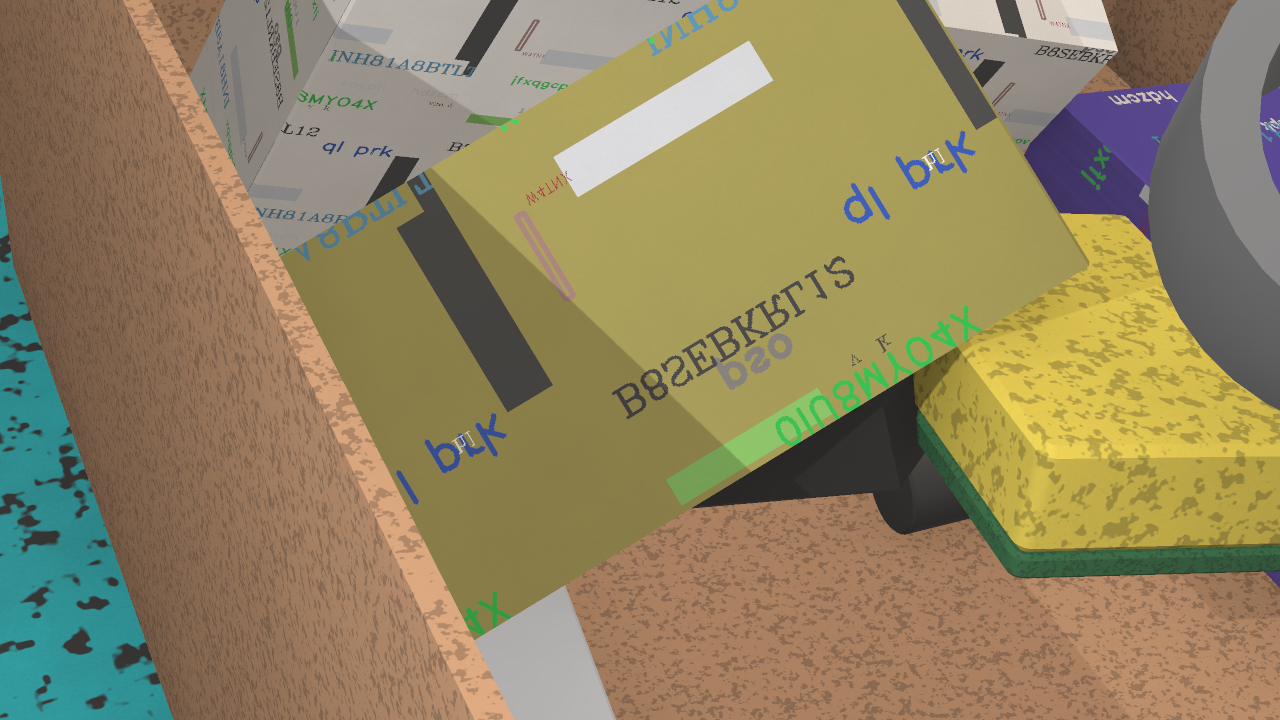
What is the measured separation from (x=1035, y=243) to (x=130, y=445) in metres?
0.219

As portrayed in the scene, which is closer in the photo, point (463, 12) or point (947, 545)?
point (463, 12)

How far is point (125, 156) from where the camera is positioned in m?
0.498

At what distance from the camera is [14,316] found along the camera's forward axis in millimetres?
755

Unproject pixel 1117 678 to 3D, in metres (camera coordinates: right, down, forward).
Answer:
(0.124, 0.082, 0.635)

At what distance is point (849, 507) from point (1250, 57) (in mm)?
224

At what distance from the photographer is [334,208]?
2.092 ft

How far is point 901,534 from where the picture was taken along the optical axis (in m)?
0.675

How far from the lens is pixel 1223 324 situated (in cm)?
51.4

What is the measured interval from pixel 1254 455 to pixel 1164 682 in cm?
13.8

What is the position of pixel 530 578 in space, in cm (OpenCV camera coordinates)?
(-2.3, 4.6, 52.1)

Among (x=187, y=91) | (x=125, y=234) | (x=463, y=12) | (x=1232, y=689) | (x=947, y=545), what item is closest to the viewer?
(x=187, y=91)

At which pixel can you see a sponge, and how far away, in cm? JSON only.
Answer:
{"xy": [1104, 430], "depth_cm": 50.7}

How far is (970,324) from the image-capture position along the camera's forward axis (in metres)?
0.527

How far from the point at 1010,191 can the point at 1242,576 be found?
7.45 inches

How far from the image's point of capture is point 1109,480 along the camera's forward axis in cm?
50.4

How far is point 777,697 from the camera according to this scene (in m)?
0.626

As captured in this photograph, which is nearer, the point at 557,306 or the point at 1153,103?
the point at 557,306
